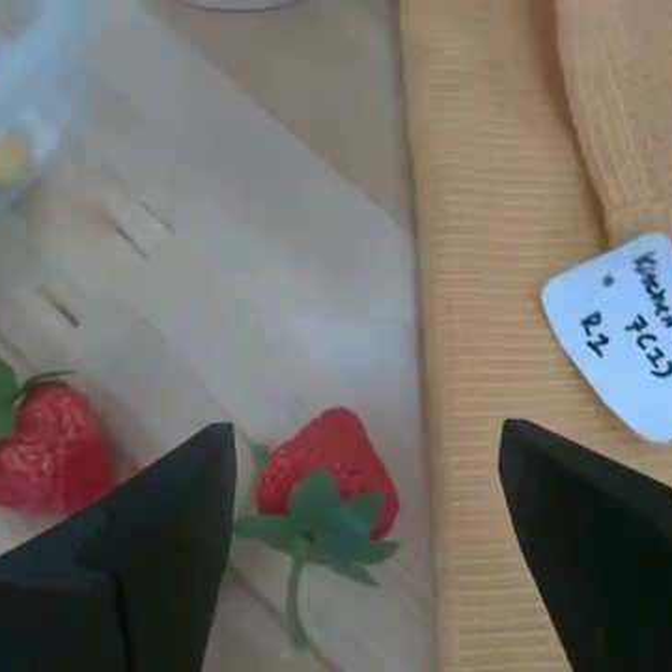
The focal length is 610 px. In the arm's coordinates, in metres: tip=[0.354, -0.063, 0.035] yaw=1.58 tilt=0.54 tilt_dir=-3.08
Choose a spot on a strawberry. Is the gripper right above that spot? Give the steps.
Strawberry: pixel (38, 473)
Spot straight below the gripper: (360, 443)
Gap right in the picture ≈ -0.073 m
Gap up in the picture ≈ -0.006 m
Picture right, in the arm's axes = (cos(yaw), sin(yaw)) = (cos(1.58), sin(1.58)) = (-0.009, 1.000)
Picture up, in the arm's axes = (-sin(yaw), cos(yaw)) = (-1.000, -0.009)
Move = gap right · picture right + gap up · picture up = -0.073 · (-0.009, 1.000) + (-0.006) · (-1.000, -0.009) = (0.007, -0.073) m
New position = tip + move = (0.354, -0.063) + (0.007, -0.073) = (0.361, -0.136) m
Distance to move = √(0.007² + (-0.073)²) = 0.073 m
Lined up (within 0.02 m)? 0.073 ≥ 0.02, so no
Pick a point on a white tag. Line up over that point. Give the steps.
White tag: pixel (618, 305)
Spot straight below the gripper: (360, 443)
Gap right in the picture ≈ 0.065 m
Gap up in the picture ≈ 0.035 m
Picture right, in the arm's axes = (cos(yaw), sin(yaw)) = (cos(1.58), sin(1.58)) = (-0.009, 1.000)
Picture up, in the arm's axes = (-sin(yaw), cos(yaw)) = (-1.000, -0.009)
Move = gap right · picture right + gap up · picture up = 0.065 · (-0.009, 1.000) + 0.035 · (-1.000, -0.009) = (-0.036, 0.065) m
New position = tip + move = (0.354, -0.063) + (-0.036, 0.065) = (0.318, 0.002) m
Distance to move = √((-0.036)² + 0.065²) = 0.074 m
Lined up already (within 0.02 m)? 0.074 ≥ 0.02, so no
